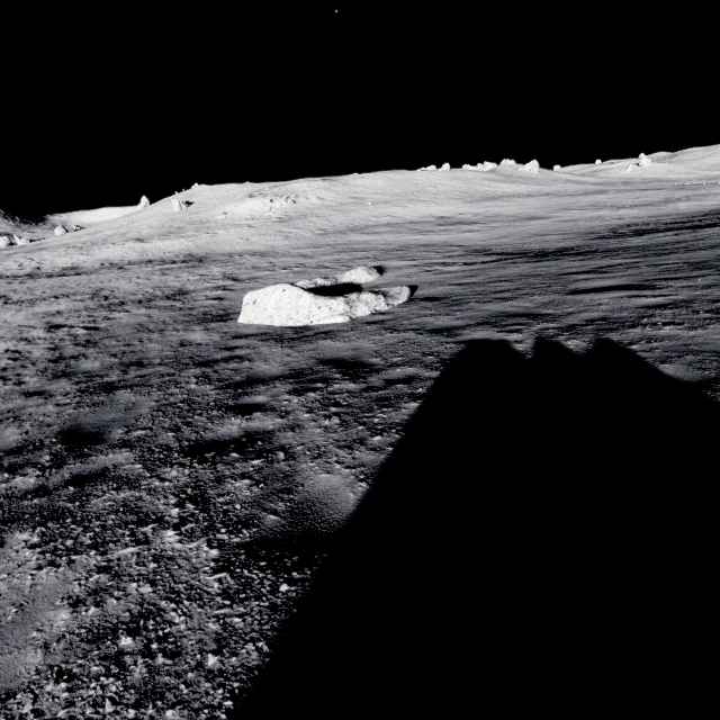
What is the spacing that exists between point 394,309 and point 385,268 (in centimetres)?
969

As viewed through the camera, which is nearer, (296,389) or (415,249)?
(296,389)

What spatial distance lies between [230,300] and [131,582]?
570 inches

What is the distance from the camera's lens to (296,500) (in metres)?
3.16

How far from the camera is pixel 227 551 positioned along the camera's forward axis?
272 centimetres

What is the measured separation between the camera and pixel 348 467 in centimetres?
350

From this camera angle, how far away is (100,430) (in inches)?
212

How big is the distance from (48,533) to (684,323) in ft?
28.5

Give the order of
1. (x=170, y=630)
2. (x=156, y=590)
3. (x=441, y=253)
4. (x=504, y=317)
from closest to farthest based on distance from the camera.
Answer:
(x=170, y=630)
(x=156, y=590)
(x=504, y=317)
(x=441, y=253)

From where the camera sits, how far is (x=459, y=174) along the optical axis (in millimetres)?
70562

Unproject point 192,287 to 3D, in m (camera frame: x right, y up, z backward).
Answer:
(-9.30, 4.04, -20.03)

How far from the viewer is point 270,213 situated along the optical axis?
174ft

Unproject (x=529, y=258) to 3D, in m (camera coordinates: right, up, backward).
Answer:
(7.98, 4.80, -16.97)

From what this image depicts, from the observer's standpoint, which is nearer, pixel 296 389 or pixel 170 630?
pixel 170 630

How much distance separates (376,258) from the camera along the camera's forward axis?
923 inches

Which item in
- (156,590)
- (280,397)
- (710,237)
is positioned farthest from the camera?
(710,237)

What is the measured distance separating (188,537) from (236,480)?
72 centimetres

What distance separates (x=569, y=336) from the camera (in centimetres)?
604

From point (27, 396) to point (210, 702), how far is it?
863cm

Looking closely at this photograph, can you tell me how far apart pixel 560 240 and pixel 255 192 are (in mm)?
57682

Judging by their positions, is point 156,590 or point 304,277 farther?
point 304,277

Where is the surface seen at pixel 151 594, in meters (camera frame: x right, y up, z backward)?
(-1.43, -1.61, -2.47)

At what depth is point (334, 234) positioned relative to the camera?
39562 millimetres
